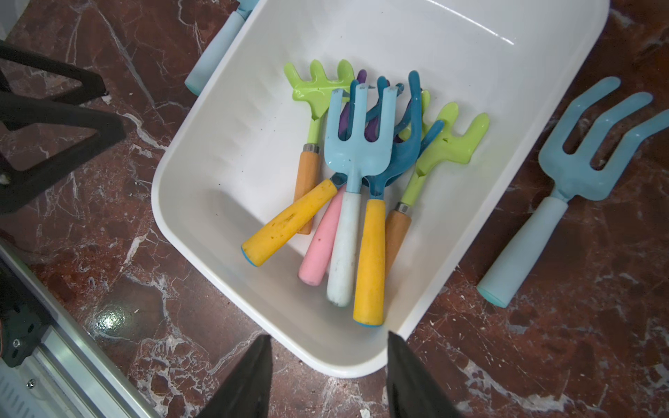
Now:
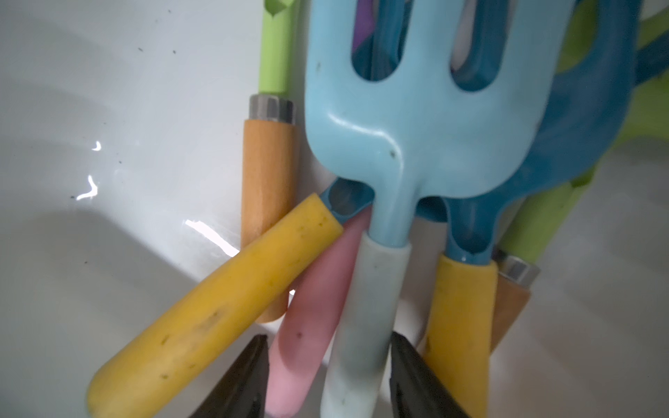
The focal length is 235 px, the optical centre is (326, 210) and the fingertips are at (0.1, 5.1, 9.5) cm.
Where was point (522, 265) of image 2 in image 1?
[406, 206]
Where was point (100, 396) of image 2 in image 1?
[248, 245]
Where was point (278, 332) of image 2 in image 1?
[311, 240]
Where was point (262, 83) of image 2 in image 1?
[308, 140]
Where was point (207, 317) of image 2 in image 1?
[289, 216]
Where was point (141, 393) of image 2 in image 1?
[264, 244]
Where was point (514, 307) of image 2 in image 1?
[405, 224]
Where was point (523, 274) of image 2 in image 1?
[407, 210]
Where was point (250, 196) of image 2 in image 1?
[300, 179]
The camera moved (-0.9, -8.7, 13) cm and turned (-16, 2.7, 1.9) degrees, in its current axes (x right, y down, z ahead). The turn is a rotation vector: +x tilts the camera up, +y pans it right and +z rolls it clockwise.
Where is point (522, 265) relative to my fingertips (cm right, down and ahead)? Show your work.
Same point in image 1: (406, 206)
Lens distortion: small
Corrected for the turn = (406, 206) rotated by (16, -2.7, -1.9) degrees = (396, 136)
Parallax in y = 136 - 265 = -129 px
Pixels from centre = 136 - 210 = -74 px
Depth = (focal length * move down - pixels from centre * move ahead) / parallax = (235 * (-8.7) - (-74) * 13) / (-129) = (-2044.5 - (-962)) / (-129) = -1082.5 / (-129) = 8.4 cm
Right of the camera ~ 7.0 cm
Down from the camera ~ 1.8 cm
Offset = (right, down, depth) - fingertips = (7.0, 1.8, 8.4) - (0.1, 5.1, 9.5) = (6.9, -3.3, -1.1) cm
Is that point where the fingertips would close? no
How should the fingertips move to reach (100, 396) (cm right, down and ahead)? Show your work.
Same point in image 1: (248, 245)
Lens distortion: small
Corrected for the turn = (248, 245) rotated by (16, -2.7, -1.9) degrees = (236, 182)
Parallax in y = 182 - 396 = -214 px
Pixels from centre = 182 - 210 = -28 px
Depth = (focal length * move down - pixels from centre * move ahead) / parallax = (235 * (-8.7) - (-28) * 13) / (-214) = (-2044.5 - (-364)) / (-214) = -1680.5 / (-214) = 7.9 cm
Right of the camera ~ -7.6 cm
Down from the camera ~ 5.8 cm
Offset = (right, down, depth) - fingertips = (-7.6, 5.8, 7.9) - (0.1, 5.1, 9.5) = (-7.7, 0.7, -1.6) cm
Is that point where the fingertips would close? no
